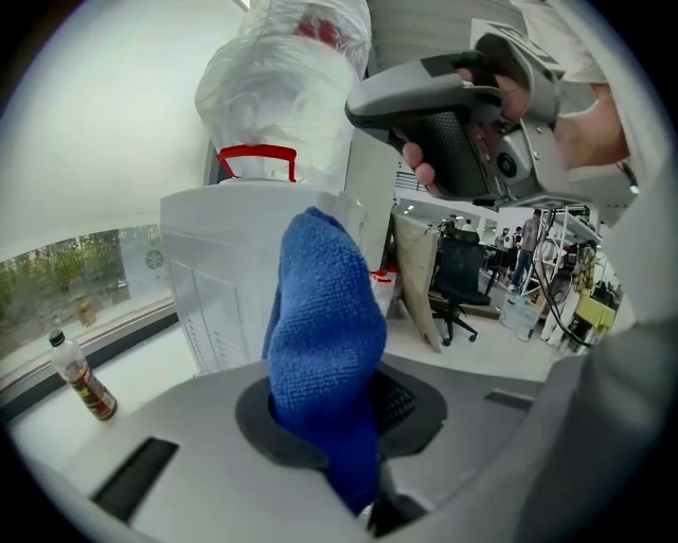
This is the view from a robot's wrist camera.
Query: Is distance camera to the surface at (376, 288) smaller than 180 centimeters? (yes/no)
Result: yes
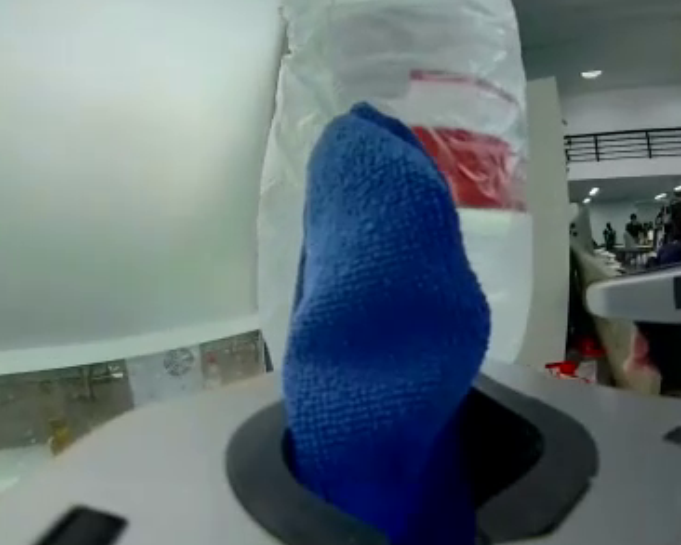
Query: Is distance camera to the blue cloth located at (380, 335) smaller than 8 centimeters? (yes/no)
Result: yes
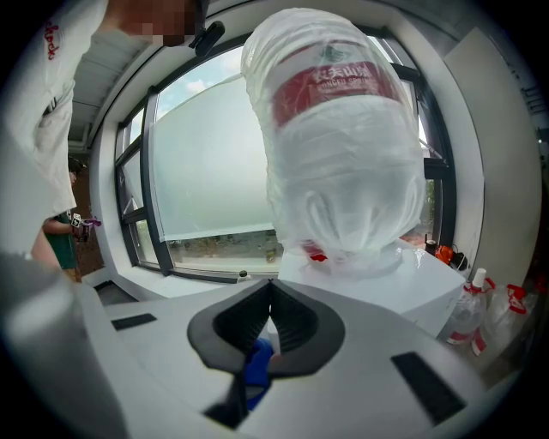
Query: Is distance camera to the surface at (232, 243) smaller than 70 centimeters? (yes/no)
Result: no
